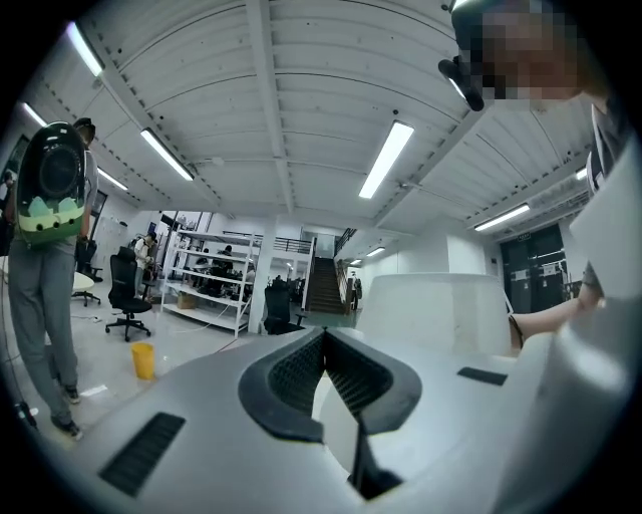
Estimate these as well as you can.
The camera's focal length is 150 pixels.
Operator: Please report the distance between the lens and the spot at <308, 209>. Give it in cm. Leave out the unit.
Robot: 346.8
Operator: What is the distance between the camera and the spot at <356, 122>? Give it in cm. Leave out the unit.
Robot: 138.7
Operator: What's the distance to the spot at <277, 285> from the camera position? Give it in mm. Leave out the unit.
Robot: 2361
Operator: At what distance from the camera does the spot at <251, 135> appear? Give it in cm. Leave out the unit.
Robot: 162.5
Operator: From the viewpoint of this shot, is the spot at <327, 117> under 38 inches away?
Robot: Nope
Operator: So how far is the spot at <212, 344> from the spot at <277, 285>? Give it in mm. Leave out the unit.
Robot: 1410
